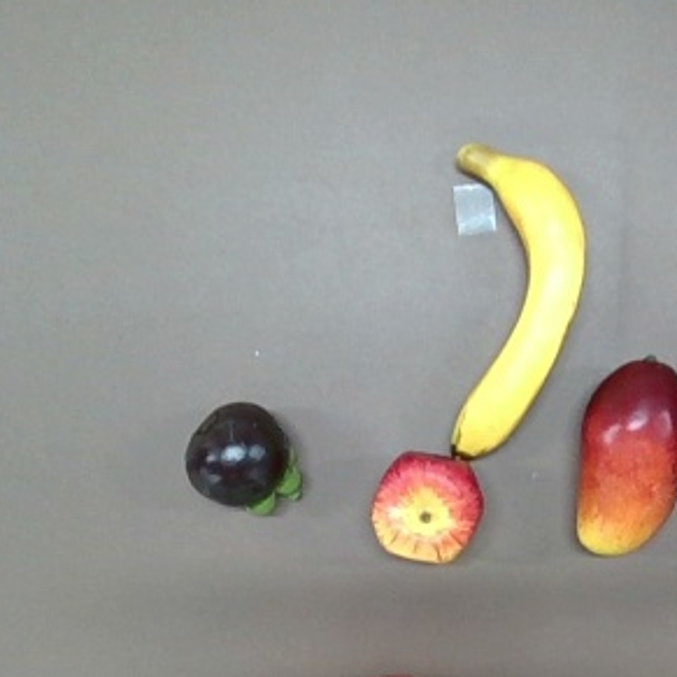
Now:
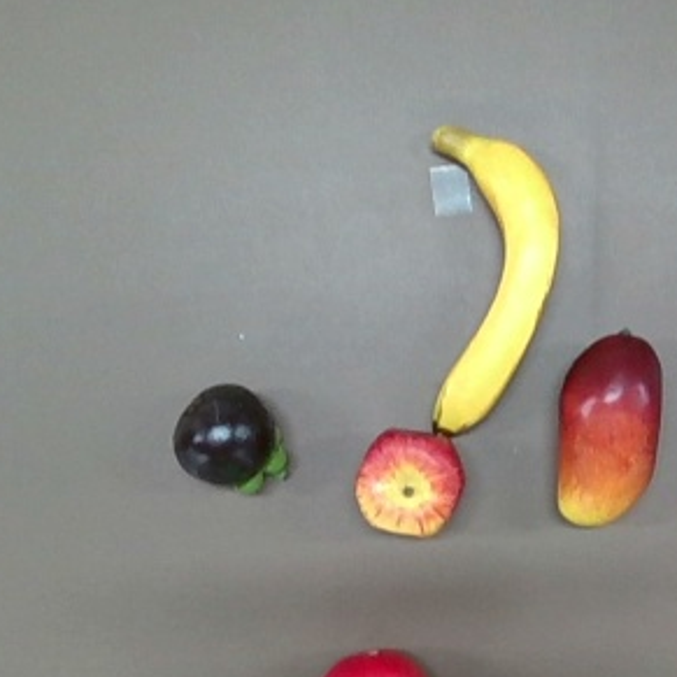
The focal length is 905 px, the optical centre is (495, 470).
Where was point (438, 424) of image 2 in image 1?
[457, 448]
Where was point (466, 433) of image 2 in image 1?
[485, 457]
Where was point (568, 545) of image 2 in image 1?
[587, 574]
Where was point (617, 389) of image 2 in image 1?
[642, 417]
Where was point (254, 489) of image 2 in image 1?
[267, 510]
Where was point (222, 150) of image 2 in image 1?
[242, 163]
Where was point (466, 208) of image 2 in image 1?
[490, 227]
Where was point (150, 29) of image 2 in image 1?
[172, 39]
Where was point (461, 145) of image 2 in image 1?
[487, 164]
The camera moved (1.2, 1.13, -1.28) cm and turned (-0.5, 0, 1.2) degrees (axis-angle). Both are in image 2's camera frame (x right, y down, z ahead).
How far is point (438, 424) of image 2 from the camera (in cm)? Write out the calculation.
Same point in image 1: (457, 448)
Lens distortion: small
Corrected for the turn = (457, 448) rotated by (0.5, 0, -1.2) degrees = (456, 441)
Parallax in x = 456 - 438 = 18 px
Pixels from centre = 456 - 495 = -39 px
Depth = (focal length * move right - pixels from centre * move ahead) / parallax = (905 * 1.2 - (-39) * (-1.28)) / 18 = (1086 - 49.92) / 18 = 1036.08 / 18 = 57.6 cm
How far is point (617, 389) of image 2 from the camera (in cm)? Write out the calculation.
Same point in image 1: (642, 417)
Lens distortion: small
Corrected for the turn = (642, 417) rotated by (0.5, 0, -1.2) degrees = (641, 406)
Parallax in x = 641 - 617 = 24 px
Pixels from centre = 641 - 495 = 146 px
Depth = (focal length * move right - pixels from centre * move ahead) / parallax = (905 * 1.2 - 146 * (-1.28)) / 24 = (1086 - (-186.88)) / 24 = 1272.88 / 24 = 53.0 cm
